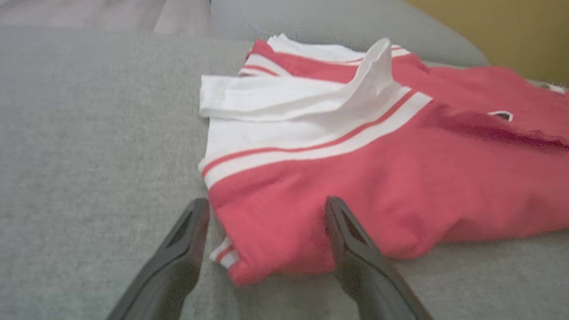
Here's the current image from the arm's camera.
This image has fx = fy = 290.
Estimate the camera's range to the spot at pixel column 395, row 294. (in millimeters) Roughly is fine. Just the number. 68
Need the farther of the spot at pixel column 498, row 297 and the spot at pixel column 397, row 137 from the camera. spot at pixel column 397, row 137
Camera distance of the spot at pixel column 99, row 5 (millimeters)? Roughly is fine. Just the number. 1470
depth from camera for the spot at pixel column 483, row 188
(in millimeters) Roughly is fine. Just the number. 153
Does the gap between the lens and the spot at pixel column 152, row 123 exceed 70 mm? yes
If I'm looking through this camera, how far away is the spot at pixel column 357, row 157 (millimeters)? Roughly is fine. Just the number. 153
Distance between the spot at pixel column 152, row 123 and the spot at pixel column 397, row 137 please
(in millimeters) Roughly is fine. Just the number. 141
